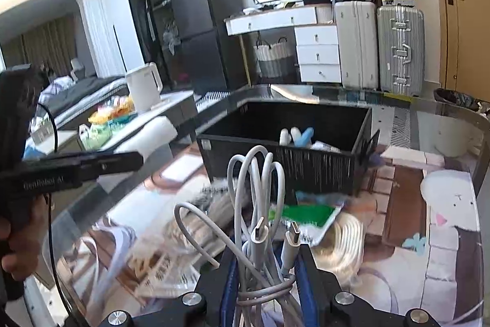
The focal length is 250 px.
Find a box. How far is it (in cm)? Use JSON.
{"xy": [344, 128], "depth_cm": 29.9}
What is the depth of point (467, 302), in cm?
14.0
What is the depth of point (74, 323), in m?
0.170
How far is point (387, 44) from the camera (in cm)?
139.1
